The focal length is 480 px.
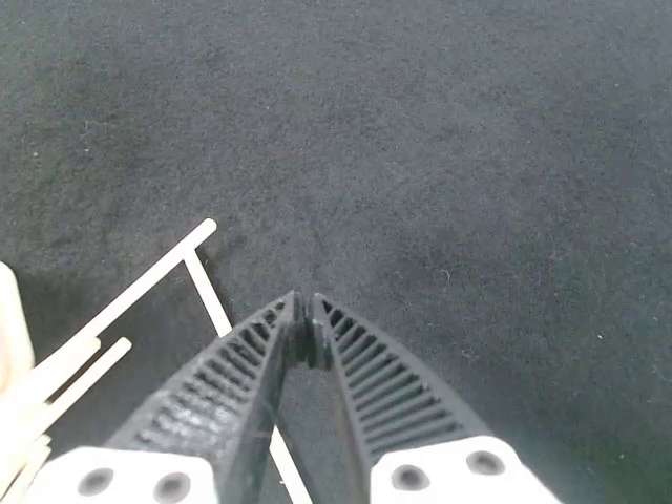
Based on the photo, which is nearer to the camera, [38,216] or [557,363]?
[557,363]

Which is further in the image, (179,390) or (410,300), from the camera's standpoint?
(410,300)

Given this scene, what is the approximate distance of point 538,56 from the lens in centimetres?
21.0

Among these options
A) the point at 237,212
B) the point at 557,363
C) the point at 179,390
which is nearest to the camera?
the point at 179,390

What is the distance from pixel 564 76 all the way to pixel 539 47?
18mm

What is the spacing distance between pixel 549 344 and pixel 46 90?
265mm

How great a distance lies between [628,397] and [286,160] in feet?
0.525

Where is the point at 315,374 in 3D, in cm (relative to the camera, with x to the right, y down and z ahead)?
(-0.6, 5.0, 18.4)

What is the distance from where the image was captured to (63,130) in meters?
0.238

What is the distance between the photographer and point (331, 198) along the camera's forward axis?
0.672 feet

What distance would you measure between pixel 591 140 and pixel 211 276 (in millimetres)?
166

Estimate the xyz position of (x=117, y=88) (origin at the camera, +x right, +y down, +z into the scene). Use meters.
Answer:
(-0.107, -0.078, 0.242)

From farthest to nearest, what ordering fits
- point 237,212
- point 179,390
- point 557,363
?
point 237,212
point 557,363
point 179,390

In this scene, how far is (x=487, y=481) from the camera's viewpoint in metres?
0.074

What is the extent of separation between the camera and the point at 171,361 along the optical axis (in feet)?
0.630

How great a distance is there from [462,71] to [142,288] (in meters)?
0.169

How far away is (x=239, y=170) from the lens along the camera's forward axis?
8.50 inches

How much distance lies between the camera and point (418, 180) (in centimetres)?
20.1

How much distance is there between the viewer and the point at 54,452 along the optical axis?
0.616 feet

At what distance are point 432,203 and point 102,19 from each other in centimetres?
20.4

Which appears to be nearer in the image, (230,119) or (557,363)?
(557,363)

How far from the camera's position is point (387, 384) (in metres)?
0.098

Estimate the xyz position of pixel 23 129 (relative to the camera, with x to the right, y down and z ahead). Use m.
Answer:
(-0.155, -0.058, 0.243)
